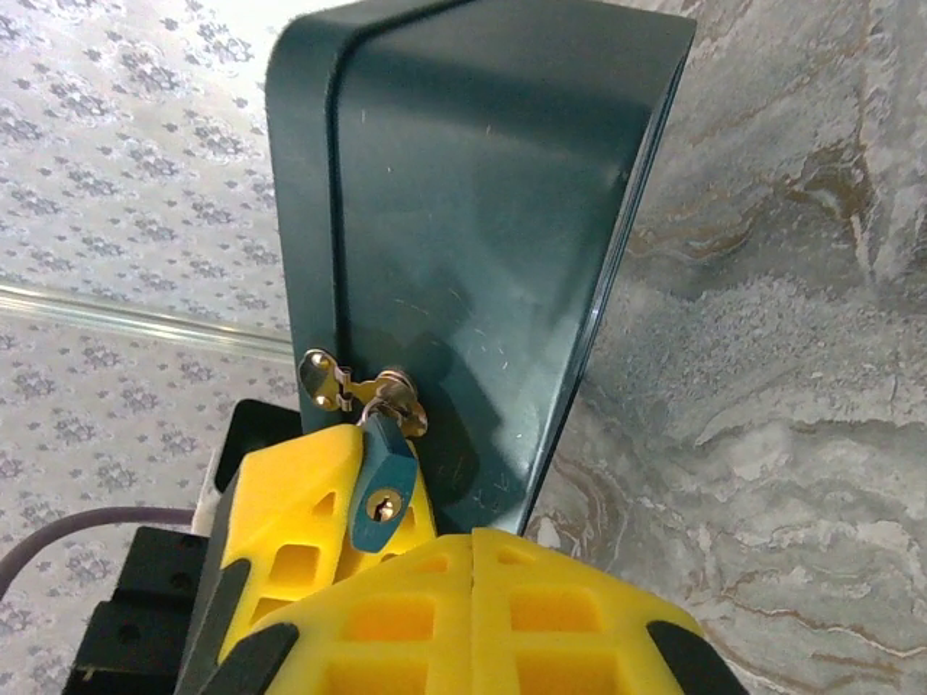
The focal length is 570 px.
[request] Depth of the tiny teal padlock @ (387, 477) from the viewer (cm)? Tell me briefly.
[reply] The range from the camera to the tiny teal padlock @ (387, 477) is 12.7 cm.
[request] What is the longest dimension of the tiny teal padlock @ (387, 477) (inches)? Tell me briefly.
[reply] End to end, the tiny teal padlock @ (387, 477) spans about 1.2 in.
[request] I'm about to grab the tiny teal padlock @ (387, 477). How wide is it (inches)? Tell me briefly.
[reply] A gripper closing on the tiny teal padlock @ (387, 477) needs an opening of about 0.5 in.
